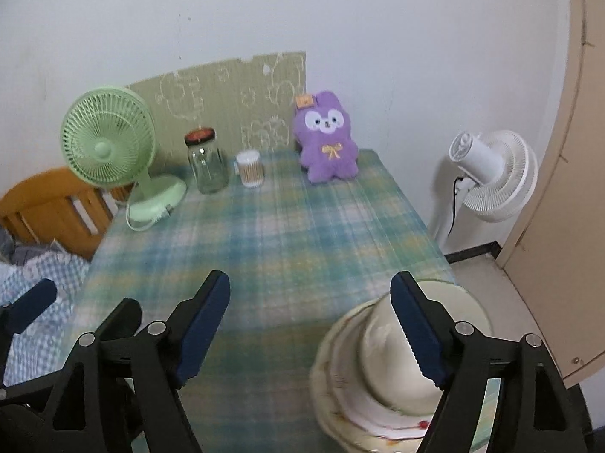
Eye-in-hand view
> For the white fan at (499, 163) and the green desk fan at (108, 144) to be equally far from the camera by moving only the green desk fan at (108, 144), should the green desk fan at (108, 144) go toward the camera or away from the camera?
away from the camera
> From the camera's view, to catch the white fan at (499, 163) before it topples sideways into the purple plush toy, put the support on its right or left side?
left
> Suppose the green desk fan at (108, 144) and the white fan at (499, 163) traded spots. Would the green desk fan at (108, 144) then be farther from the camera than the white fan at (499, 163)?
yes
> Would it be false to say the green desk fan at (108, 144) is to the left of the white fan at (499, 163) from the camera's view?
no
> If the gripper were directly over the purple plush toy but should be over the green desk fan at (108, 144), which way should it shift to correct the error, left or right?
left
